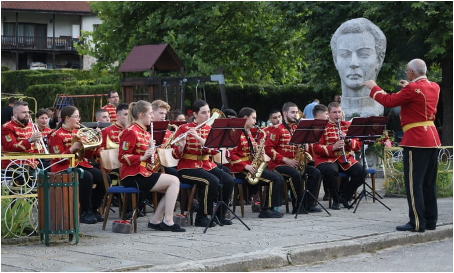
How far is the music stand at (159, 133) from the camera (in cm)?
1004.7
